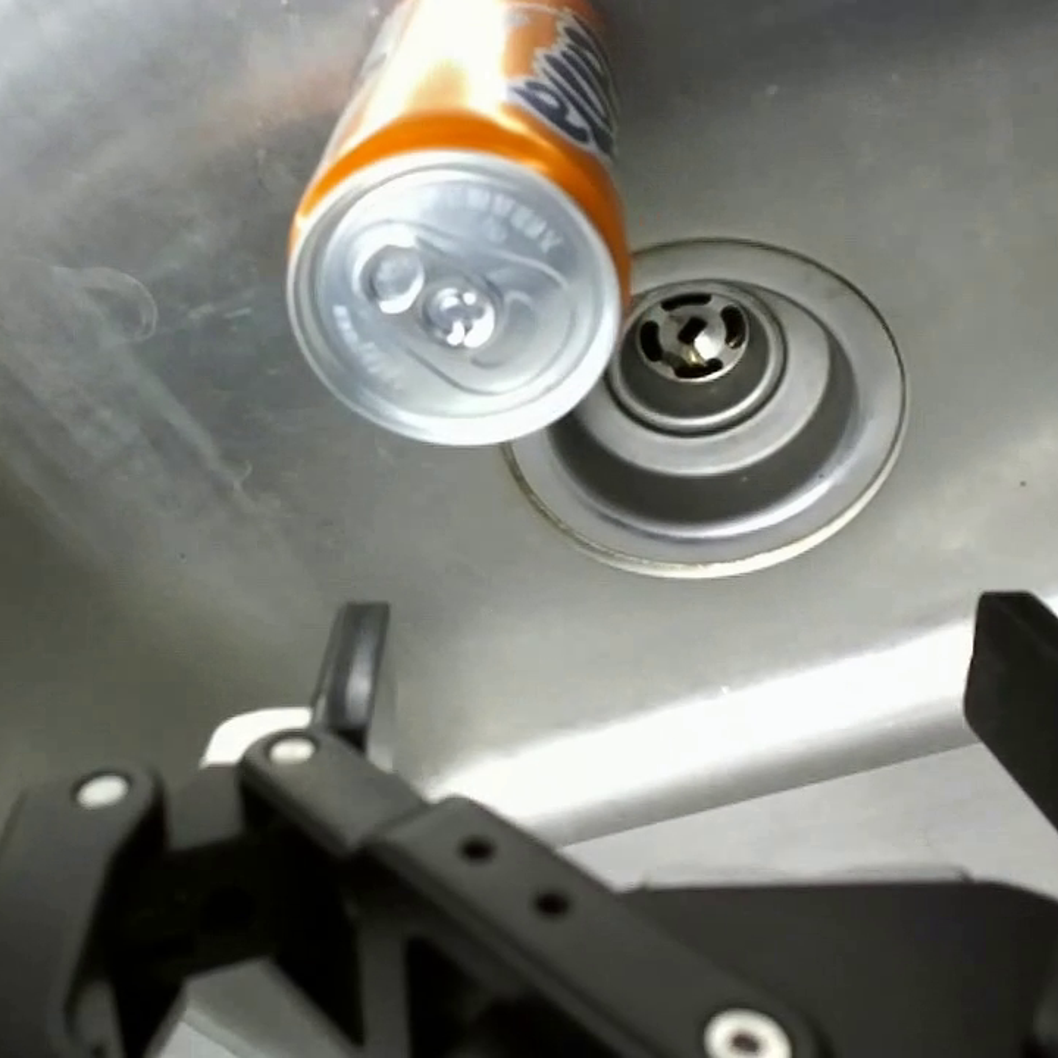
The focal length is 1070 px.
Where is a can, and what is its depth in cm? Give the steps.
Location: (459, 259)
Edge pixels: (294, 222), (623, 222)
Size in pixels = 623 - 294 = 329 px
Physical size: about 5.1 cm
Depth = focal length * physical size / size in pixels = 1070 * 5.1 / 329 = 16.6 cm
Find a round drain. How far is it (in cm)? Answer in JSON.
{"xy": [720, 453], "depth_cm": 34.2}
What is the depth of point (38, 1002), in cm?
7.9
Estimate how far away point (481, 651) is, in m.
0.37
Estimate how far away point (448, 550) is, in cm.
34.6
